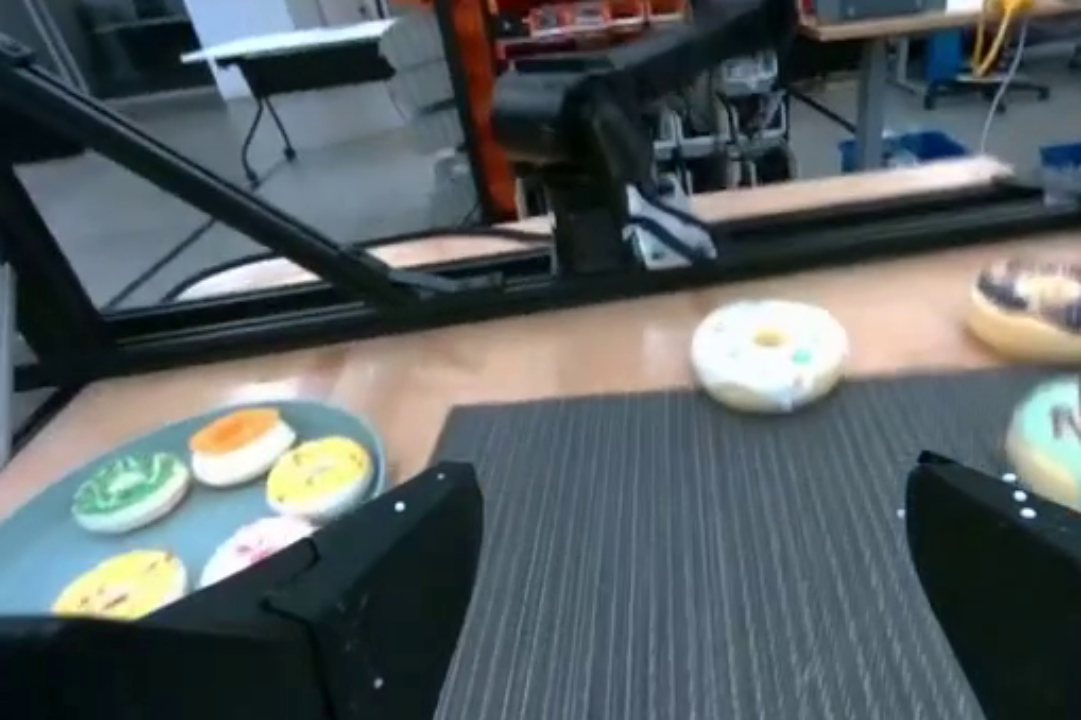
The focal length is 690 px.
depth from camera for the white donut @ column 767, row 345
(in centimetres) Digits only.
35.9
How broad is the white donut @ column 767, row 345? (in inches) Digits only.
3.1
